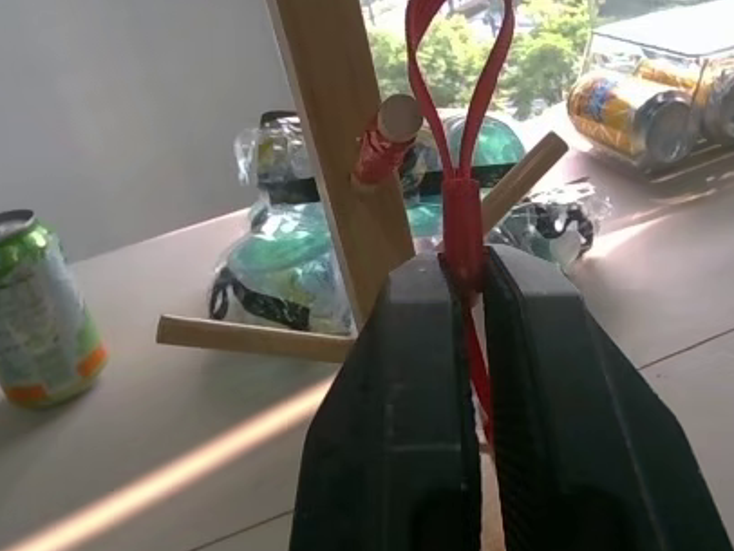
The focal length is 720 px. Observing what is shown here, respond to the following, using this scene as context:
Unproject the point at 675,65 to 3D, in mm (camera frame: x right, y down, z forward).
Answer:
(261, -178, 580)

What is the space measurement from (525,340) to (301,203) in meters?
0.39

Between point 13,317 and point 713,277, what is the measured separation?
1.371 ft

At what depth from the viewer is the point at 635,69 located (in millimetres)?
625

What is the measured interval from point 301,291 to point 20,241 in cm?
16.3

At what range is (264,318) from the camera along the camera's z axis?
1.514ft

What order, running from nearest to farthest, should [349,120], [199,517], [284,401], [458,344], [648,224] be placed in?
[458,344], [349,120], [199,517], [284,401], [648,224]

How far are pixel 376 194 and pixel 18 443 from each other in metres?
0.36

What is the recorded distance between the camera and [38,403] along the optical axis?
0.47 m

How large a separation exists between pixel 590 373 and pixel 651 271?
1.348 ft

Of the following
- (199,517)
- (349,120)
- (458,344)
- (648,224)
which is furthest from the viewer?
(648,224)

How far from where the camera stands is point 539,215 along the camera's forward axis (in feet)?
1.46

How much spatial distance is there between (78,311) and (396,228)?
30.5cm

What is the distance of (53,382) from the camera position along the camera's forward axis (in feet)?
1.52

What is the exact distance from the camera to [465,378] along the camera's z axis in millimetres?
70

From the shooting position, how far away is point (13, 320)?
427 mm

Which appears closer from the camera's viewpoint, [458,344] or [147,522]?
[458,344]

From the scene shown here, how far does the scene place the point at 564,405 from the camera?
6.6cm

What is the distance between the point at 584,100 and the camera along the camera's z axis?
619mm

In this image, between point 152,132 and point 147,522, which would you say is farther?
point 152,132

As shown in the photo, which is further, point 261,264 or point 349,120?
point 261,264

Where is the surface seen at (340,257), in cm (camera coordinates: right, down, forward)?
(-0.8, -0.6, 22.7)

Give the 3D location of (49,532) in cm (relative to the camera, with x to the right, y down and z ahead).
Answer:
(-16.1, 13.1, 37.7)
